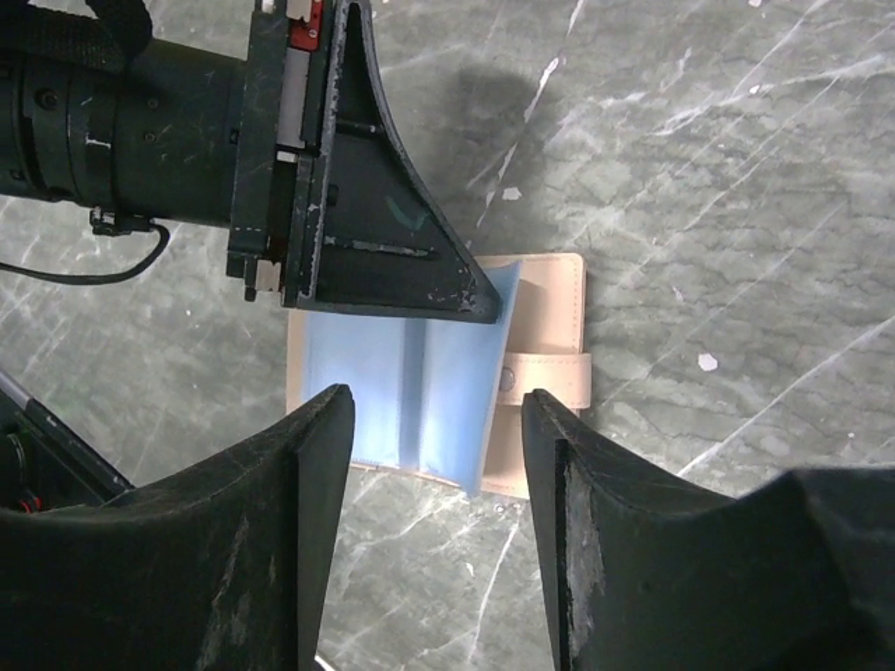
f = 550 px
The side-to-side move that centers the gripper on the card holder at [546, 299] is 4.2cm to the right.
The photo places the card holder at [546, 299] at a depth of 24.4cm.
